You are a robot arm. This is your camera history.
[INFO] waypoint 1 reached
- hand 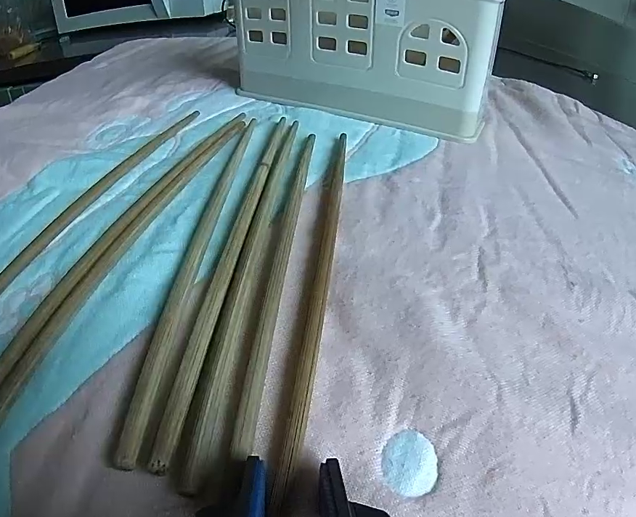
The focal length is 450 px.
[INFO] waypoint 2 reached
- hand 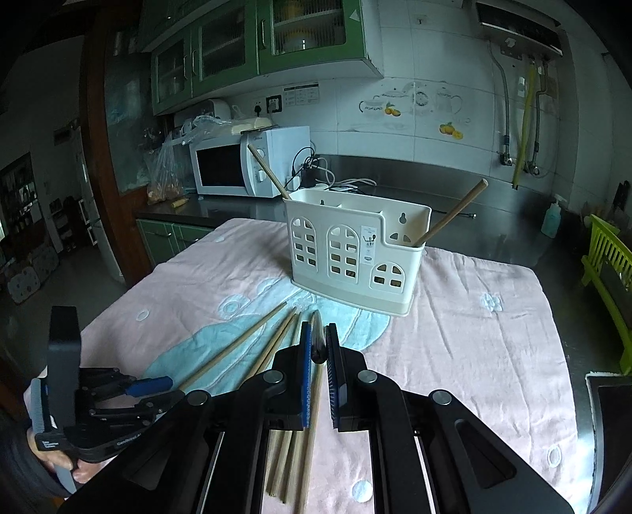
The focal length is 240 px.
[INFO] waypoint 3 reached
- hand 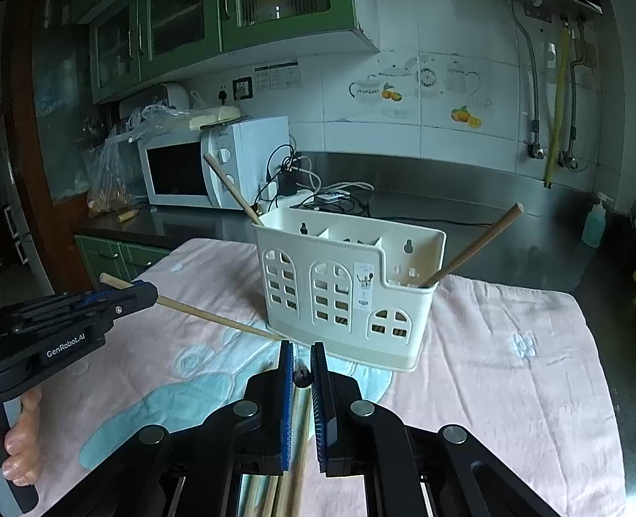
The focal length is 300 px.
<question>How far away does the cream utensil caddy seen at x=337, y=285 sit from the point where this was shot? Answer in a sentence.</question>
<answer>The scene depth at the cream utensil caddy seen at x=337, y=285 is 29.2 centimetres.</answer>
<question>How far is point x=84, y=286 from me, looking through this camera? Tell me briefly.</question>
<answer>The picture puts point x=84, y=286 at a depth of 103.8 centimetres.</answer>
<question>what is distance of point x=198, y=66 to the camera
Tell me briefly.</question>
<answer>Point x=198, y=66 is at a depth of 76.6 centimetres.</answer>
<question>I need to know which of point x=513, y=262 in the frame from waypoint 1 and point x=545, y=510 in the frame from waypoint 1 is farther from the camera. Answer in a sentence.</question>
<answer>Of point x=513, y=262 in the frame from waypoint 1 and point x=545, y=510 in the frame from waypoint 1, the more distant from the viewpoint is point x=513, y=262 in the frame from waypoint 1.</answer>
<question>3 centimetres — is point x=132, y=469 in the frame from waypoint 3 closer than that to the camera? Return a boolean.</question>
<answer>False</answer>
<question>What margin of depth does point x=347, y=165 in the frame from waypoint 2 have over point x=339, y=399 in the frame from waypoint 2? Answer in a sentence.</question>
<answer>Point x=347, y=165 in the frame from waypoint 2 is more remote from the camera than point x=339, y=399 in the frame from waypoint 2 by 90.2 centimetres.</answer>
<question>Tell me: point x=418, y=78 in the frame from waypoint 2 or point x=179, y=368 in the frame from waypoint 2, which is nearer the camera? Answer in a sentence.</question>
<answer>The nearer to the camera, of point x=418, y=78 in the frame from waypoint 2 and point x=179, y=368 in the frame from waypoint 2, is point x=179, y=368 in the frame from waypoint 2.</answer>
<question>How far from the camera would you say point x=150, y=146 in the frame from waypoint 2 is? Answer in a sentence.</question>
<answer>The distance from the camera to point x=150, y=146 in the frame from waypoint 2 is 104.2 centimetres.</answer>
